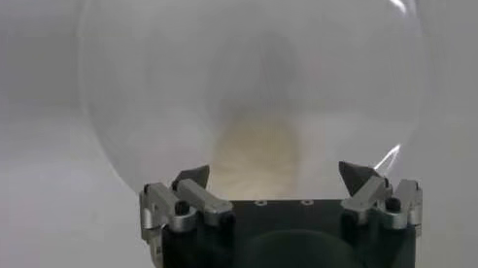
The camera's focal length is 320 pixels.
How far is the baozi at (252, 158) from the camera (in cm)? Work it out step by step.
Actual size ≈ 8.7 cm
Edges: (213, 158), (299, 158)
Apparent size = 299 - 213 = 86 px
Distance from the camera = focal length · actual size / apparent size = 320 · 8.7 / 86 = 32.4 cm
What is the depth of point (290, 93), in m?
0.324
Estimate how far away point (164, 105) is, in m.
0.294
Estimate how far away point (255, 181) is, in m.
0.319
